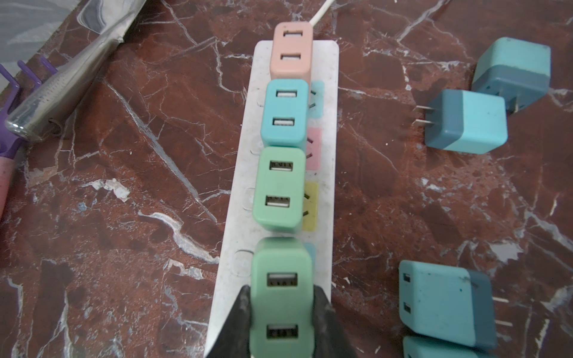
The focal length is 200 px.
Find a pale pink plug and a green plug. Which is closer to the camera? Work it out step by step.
Pale pink plug: at (291, 56), depth ≈ 12.7 cm
Green plug: at (281, 337), depth ≈ 7.3 cm
Depths: 7.3 < 12.7
Closer to the camera: green plug
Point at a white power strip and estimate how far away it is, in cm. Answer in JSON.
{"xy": [243, 234], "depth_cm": 14.4}
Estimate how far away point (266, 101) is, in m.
0.12
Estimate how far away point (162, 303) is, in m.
0.17
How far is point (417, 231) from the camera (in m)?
0.16
